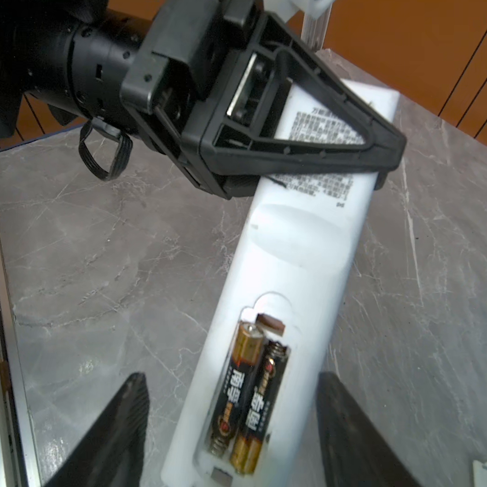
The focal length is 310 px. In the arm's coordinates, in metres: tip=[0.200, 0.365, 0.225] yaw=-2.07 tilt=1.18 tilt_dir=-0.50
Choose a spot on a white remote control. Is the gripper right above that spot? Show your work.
White remote control: pixel (294, 268)
Going straight down, the gripper lands at: (232, 411)
Error right in the picture ≈ 0.024 m
Error up in the picture ≈ 0.043 m
Picture right, in the arm's axes = (cos(yaw), sin(yaw)) = (cos(-2.07), sin(-2.07)) = (-0.479, -0.878)
Picture up, in the arm's axes = (-sin(yaw), cos(yaw)) = (0.878, -0.479)
Move = error right × picture right + error up × picture up = 0.024 × (-0.479, -0.878) + 0.043 × (0.878, -0.479) = (0.026, -0.042) m
New position = tip + move = (0.200, 0.365) + (0.026, -0.042) = (0.226, 0.323) m
Length of the move = √(0.026² + (-0.042)²) = 0.049 m
Lined up (within 0.02 m)? 0.049 ≥ 0.02, so no
